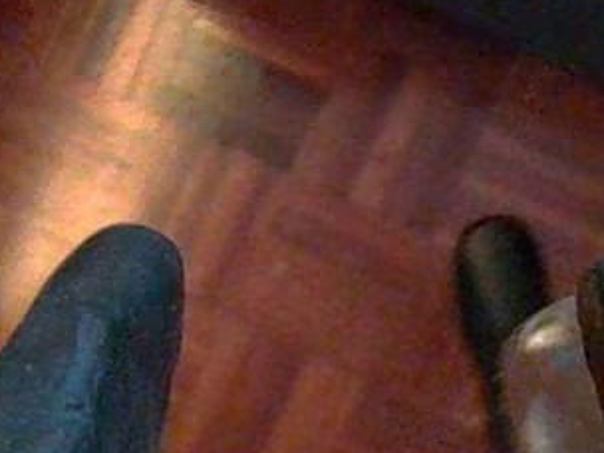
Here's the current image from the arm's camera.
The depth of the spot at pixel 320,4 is 638 mm.
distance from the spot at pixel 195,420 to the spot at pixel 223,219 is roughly 166 mm
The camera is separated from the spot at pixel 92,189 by 655 mm.
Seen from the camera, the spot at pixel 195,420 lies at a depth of 657 mm.
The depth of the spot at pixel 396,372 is 646 mm.
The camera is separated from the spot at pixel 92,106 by 654 mm.
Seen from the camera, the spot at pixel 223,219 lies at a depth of 649 mm.
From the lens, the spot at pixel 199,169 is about 649 mm away.
